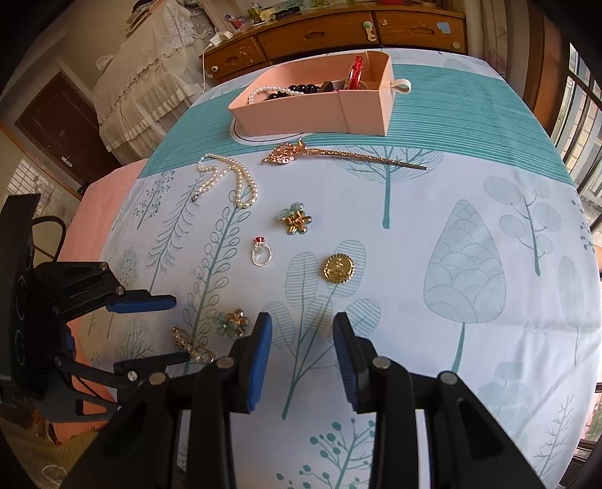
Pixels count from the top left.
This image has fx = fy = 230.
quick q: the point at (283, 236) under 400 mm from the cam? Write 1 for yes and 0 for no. 1
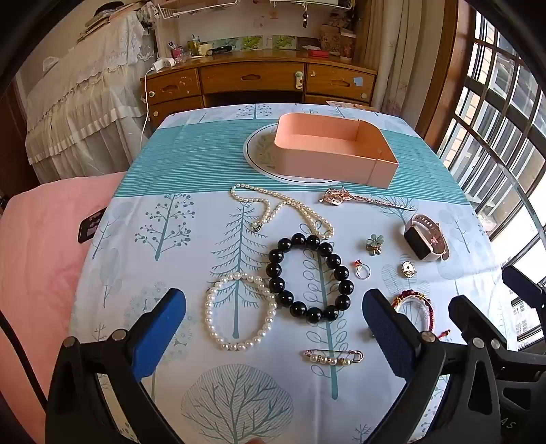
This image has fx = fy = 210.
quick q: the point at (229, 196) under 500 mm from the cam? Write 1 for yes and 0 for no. 1
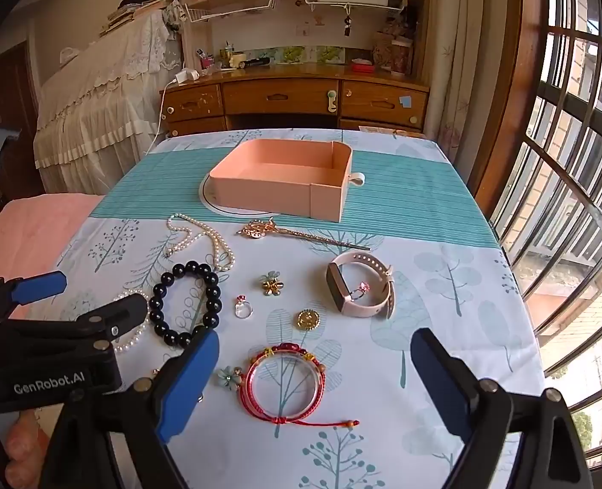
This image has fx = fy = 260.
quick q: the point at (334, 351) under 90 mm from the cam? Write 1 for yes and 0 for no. 0
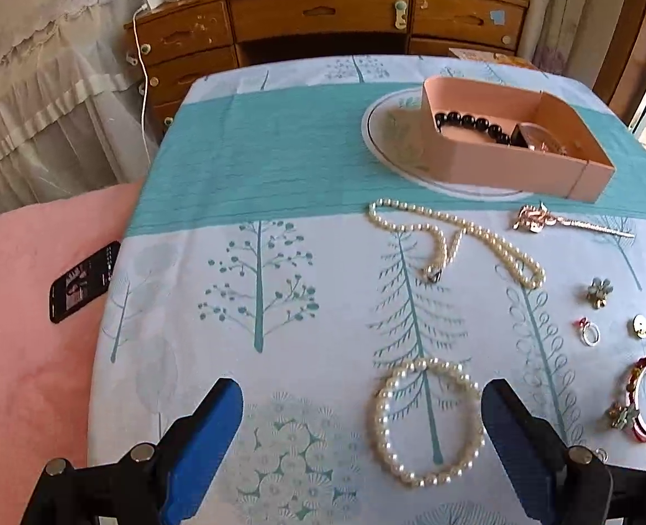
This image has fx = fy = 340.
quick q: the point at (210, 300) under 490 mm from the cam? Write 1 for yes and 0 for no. 1
